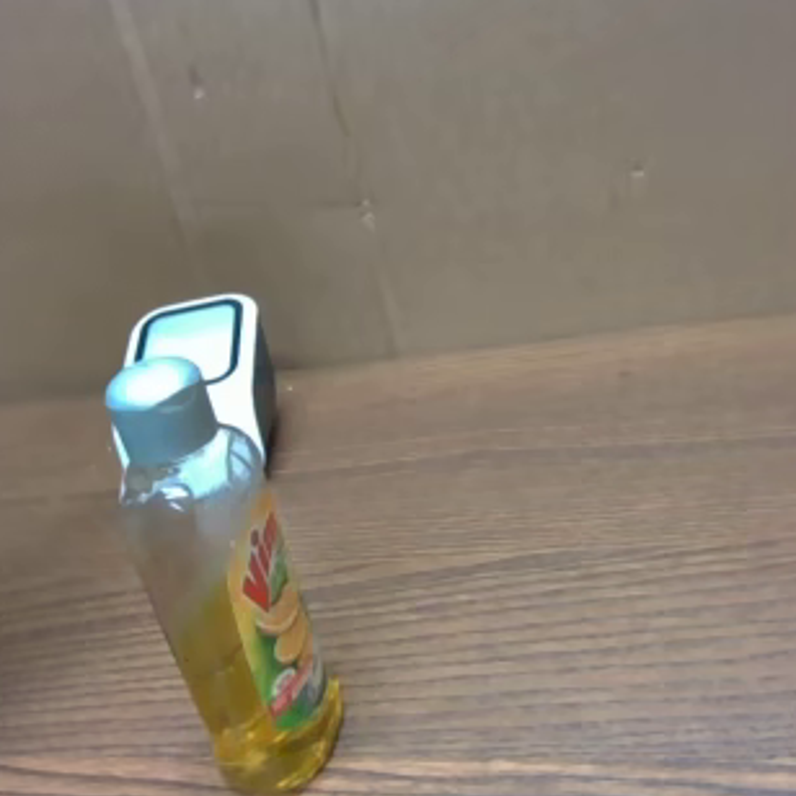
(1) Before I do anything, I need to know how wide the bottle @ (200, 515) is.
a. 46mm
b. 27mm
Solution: a. 46mm
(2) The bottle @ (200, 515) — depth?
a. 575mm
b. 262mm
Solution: b. 262mm
